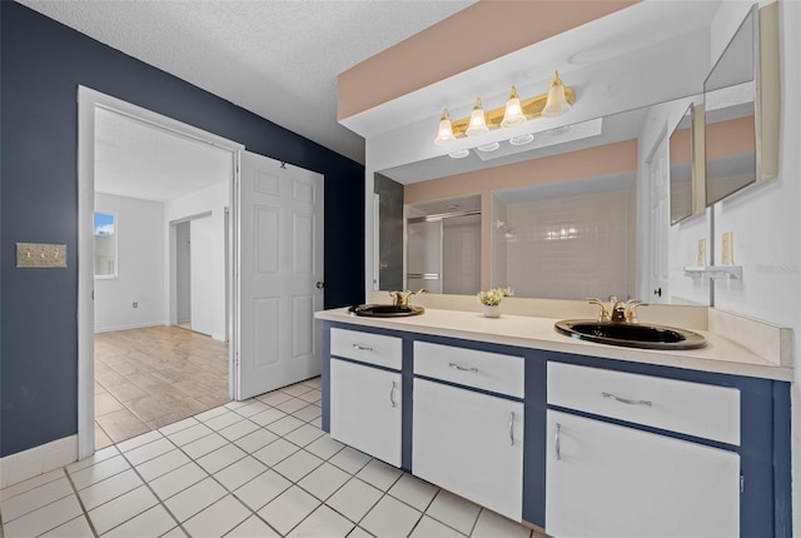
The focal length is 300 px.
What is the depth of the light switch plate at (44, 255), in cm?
162.3
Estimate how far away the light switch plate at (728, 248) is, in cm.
111.4
